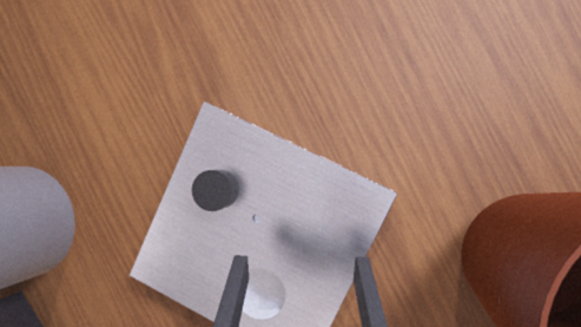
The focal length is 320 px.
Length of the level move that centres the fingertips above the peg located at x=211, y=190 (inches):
2.5
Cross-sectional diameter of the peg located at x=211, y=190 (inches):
0.9
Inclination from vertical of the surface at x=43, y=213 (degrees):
0
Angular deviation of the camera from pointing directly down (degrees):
10
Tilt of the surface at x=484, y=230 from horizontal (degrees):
84
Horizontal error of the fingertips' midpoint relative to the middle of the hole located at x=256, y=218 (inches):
1.4
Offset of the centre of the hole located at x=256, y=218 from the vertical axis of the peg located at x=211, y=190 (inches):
1.1
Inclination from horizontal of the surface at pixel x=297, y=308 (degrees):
0
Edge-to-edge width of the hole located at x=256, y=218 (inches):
0.2
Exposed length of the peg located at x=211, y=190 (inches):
0.5
